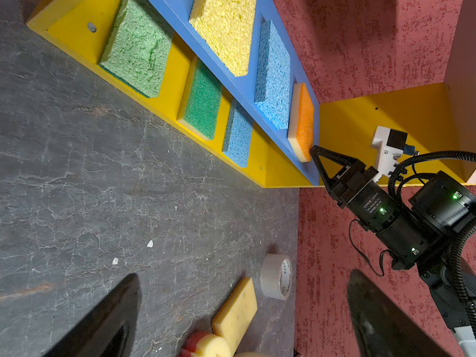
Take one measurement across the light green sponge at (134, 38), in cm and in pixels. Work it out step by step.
Physical size: about 7.2 cm
Opposite edges: (111, 30), (169, 51)
Apparent size = sqrt((169 - 111)^2 + (51 - 30)^2) = 62 px
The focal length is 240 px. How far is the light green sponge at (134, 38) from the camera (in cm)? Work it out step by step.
Distance = focal length * physical size / apparent size = 240 * 7.2 / 62 = 27.9 cm
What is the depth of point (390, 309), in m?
0.07
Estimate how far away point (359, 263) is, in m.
0.76
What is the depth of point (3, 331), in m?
0.19
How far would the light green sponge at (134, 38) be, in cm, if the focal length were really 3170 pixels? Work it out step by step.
Distance = focal length * physical size / apparent size = 3170 * 7.2 / 62 = 368.1 cm
